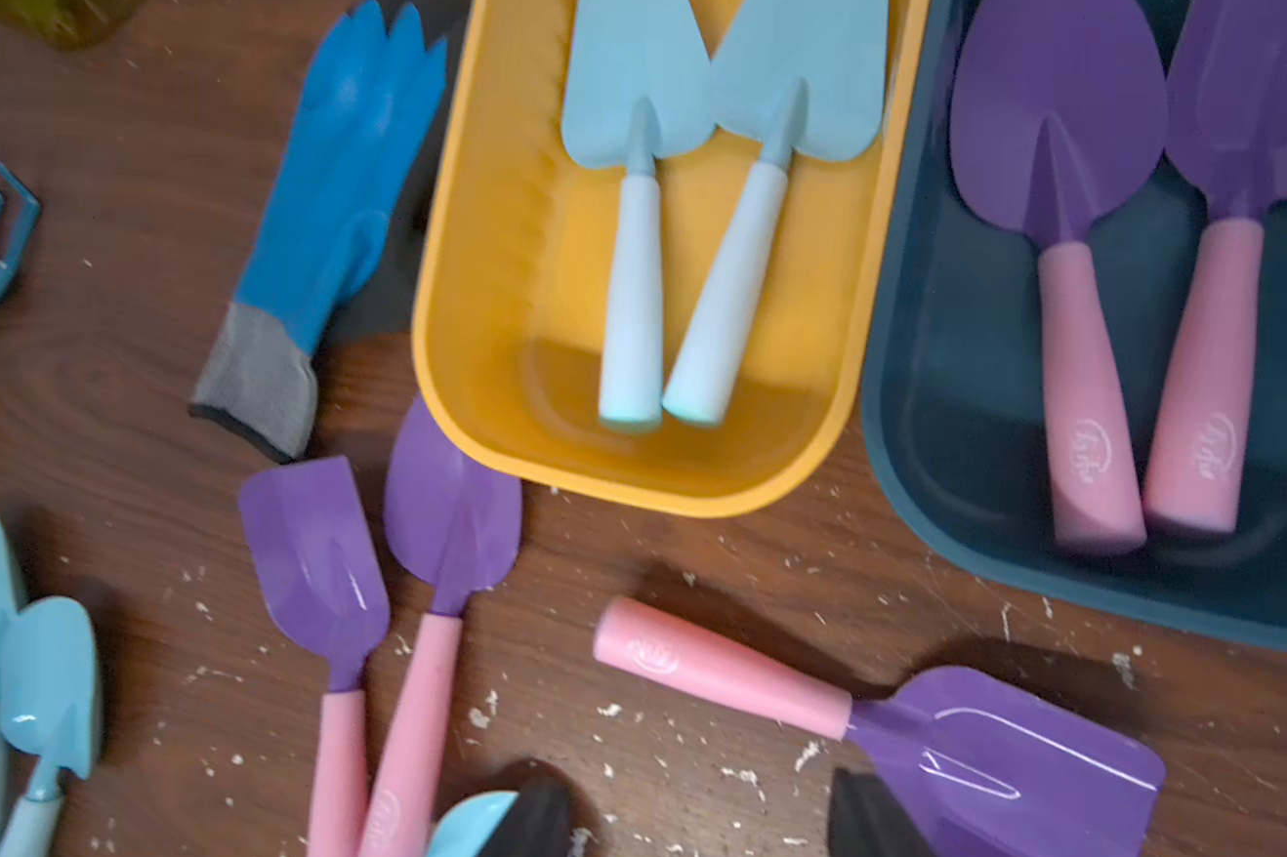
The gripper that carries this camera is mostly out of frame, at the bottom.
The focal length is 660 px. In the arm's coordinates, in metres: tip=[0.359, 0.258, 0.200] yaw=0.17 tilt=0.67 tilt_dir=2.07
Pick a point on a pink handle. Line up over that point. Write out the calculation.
Pink handle: pixel (657, 646)
Spot straight below the gripper: (781, 657)
Gap right in the image ≈ -0.046 m
Gap up in the image ≈ 0.004 m
Image right, in the arm's axes = (cos(yaw), sin(yaw)) = (cos(0.17), sin(0.17)) = (0.986, 0.169)
Image up, in the arm's axes = (-sin(yaw), cos(yaw)) = (-0.169, 0.986)
Move = gap right × image right + gap up × image up = -0.046 × (0.986, 0.169) + 0.004 × (-0.169, 0.986) = (-0.046, -0.004) m
New position = tip + move = (0.359, 0.258) + (-0.046, -0.004) = (0.313, 0.254) m
Length of the move = √((-0.046)² + (-0.004)²) = 0.046 m
Lined up already (within 0.02 m)? 0.046 ≥ 0.02, so no
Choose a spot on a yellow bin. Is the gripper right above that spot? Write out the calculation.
Yellow bin: pixel (520, 239)
Spot straight below the gripper: (781, 657)
Gap right in the image ≈ -0.110 m
Gap up in the image ≈ 0.166 m
Image right, in the arm's axes = (cos(yaw), sin(yaw)) = (cos(0.17), sin(0.17)) = (0.986, 0.169)
Image up, in the arm's axes = (-sin(yaw), cos(yaw)) = (-0.169, 0.986)
Move = gap right × image right + gap up × image up = -0.110 × (0.986, 0.169) + 0.166 × (-0.169, 0.986) = (-0.137, 0.145) m
New position = tip + move = (0.359, 0.258) + (-0.137, 0.145) = (0.222, 0.403) m
Length of the move = √((-0.137)² + 0.145²) = 0.199 m
Lined up (within 0.02 m)? 0.199 ≥ 0.02, so no
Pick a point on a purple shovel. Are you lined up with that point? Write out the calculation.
Purple shovel: pixel (1060, 102)
Spot straight below the gripper: (781, 657)
Gap right in the image ≈ 0.107 m
Gap up in the image ≈ 0.191 m
Image right, in the arm's axes = (cos(yaw), sin(yaw)) = (cos(0.17), sin(0.17)) = (0.986, 0.169)
Image up, in the arm's axes = (-sin(yaw), cos(yaw)) = (-0.169, 0.986)
Move = gap right × image right + gap up × image up = 0.107 × (0.986, 0.169) + 0.191 × (-0.169, 0.986) = (0.073, 0.206) m
New position = tip + move = (0.359, 0.258) + (0.073, 0.206) = (0.432, 0.464) m
Length of the move = √(0.073² + 0.206²) = 0.219 m
Lined up (within 0.02 m)? 0.219 ≥ 0.02, so no
